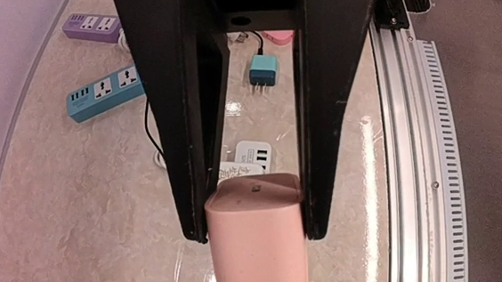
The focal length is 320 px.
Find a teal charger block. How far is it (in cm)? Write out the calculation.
Pixel: (263, 65)
Endpoints: (262, 84), (264, 55)
Size in pixels = √((264 - 262)² + (84 - 55)²) = 29 px
True size ≈ 4.8 cm
Distance = focal length · true size / size in pixels = 320 · 4.8 / 29 = 53.0 cm
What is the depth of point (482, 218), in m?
0.393
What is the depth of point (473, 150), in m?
0.434
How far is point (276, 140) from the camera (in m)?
0.466
